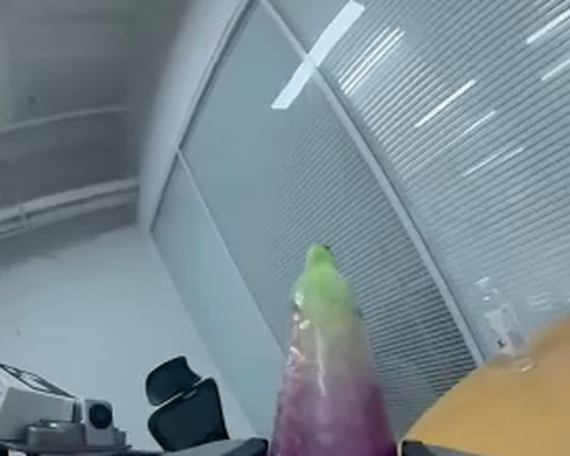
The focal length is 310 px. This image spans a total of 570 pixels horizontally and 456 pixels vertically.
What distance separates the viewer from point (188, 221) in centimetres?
229.5

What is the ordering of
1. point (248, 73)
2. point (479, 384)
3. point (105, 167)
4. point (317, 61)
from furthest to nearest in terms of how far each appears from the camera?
1. point (105, 167)
2. point (248, 73)
3. point (317, 61)
4. point (479, 384)

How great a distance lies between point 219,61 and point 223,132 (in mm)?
374

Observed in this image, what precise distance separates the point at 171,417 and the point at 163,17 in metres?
2.437

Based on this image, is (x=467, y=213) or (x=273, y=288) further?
(x=273, y=288)

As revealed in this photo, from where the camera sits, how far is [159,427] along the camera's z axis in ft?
4.416

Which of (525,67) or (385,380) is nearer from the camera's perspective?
(525,67)

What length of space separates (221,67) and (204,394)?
1.802m

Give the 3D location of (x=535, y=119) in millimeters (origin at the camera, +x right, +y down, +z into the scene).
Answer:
(634, -315, 668)

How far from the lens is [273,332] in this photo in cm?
179.7

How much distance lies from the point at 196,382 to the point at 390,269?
4.326 feet

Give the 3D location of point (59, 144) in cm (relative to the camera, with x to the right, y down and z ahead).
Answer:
(-197.2, -78.3, 255.9)

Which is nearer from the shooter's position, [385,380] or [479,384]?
[479,384]

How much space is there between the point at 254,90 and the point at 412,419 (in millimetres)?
1683

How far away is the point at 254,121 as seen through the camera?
1.522 m

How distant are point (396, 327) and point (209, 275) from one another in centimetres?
148.2

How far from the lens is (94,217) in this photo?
289.9cm

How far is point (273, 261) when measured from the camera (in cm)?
164.2

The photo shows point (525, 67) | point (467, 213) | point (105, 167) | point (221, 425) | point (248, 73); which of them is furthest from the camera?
point (105, 167)

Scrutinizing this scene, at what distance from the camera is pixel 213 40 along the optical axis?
1622 mm

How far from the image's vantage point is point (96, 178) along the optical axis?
9.338ft

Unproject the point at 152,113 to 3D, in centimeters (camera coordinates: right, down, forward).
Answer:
(-97.8, -85.9, 230.5)

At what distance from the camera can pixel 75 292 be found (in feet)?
8.184
